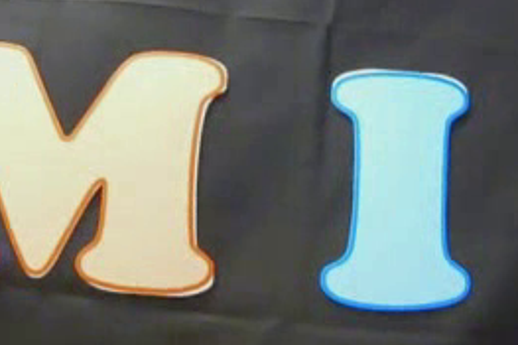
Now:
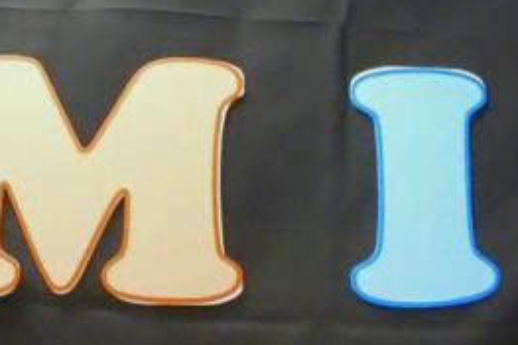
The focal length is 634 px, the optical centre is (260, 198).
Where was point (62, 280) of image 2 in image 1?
[37, 265]
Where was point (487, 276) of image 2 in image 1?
[458, 283]
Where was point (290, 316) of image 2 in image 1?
[260, 312]
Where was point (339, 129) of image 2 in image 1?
[319, 129]
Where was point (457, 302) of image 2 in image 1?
[427, 307]
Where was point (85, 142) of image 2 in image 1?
[68, 131]
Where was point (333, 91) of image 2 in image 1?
[316, 91]
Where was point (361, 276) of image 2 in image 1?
[332, 276]
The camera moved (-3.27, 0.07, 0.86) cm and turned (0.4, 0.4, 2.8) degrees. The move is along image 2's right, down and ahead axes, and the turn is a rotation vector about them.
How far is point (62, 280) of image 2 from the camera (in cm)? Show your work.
Same point in image 1: (37, 265)
Lens distortion: too large to triangulate
Estimated depth ≈ 68.9 cm
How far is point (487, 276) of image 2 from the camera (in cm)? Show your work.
Same point in image 1: (458, 283)
Lens distortion: too large to triangulate
Estimated depth ≈ 71.8 cm
